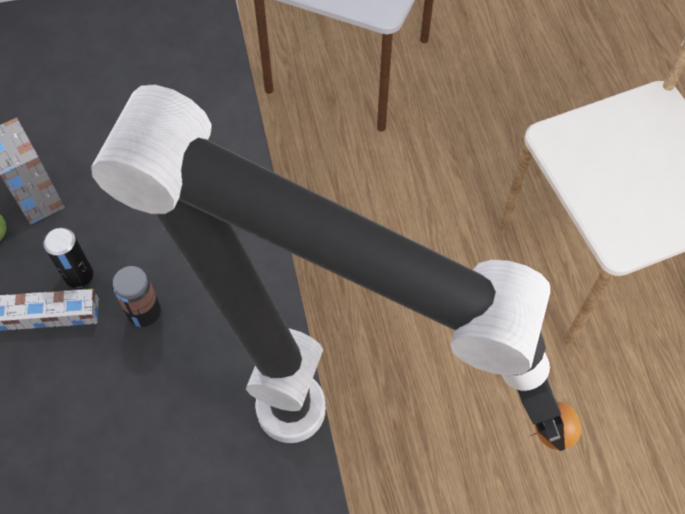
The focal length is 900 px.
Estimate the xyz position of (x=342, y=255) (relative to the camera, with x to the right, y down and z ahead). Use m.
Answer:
(0.000, -0.001, 0.908)

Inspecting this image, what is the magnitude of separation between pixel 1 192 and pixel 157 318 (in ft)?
1.378

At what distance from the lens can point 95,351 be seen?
1549 mm

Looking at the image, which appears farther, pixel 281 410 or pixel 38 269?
pixel 38 269

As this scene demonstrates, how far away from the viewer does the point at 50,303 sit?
1547mm

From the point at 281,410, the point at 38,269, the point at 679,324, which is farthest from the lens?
the point at 679,324

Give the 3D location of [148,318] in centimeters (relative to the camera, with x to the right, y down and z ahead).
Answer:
(-33.6, 10.6, 154.3)

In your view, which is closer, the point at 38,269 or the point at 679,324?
the point at 38,269

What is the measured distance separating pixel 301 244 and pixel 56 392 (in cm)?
79.3

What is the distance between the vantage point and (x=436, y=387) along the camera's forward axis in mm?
2358

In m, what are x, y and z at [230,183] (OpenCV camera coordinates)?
(-0.110, -0.072, 0.878)

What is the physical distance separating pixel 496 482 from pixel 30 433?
1.211m

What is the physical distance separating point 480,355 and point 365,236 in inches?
7.30

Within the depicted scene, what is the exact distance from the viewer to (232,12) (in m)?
1.916

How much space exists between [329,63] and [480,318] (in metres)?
2.062

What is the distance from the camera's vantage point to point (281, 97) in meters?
2.809

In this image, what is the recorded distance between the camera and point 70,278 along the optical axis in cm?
156.7

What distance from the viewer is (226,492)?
4.708ft

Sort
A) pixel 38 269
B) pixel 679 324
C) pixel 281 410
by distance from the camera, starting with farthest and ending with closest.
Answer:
pixel 679 324 → pixel 38 269 → pixel 281 410

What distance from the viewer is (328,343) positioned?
2417 millimetres

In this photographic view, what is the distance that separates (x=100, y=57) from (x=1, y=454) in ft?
2.747

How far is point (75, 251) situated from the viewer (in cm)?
151.1
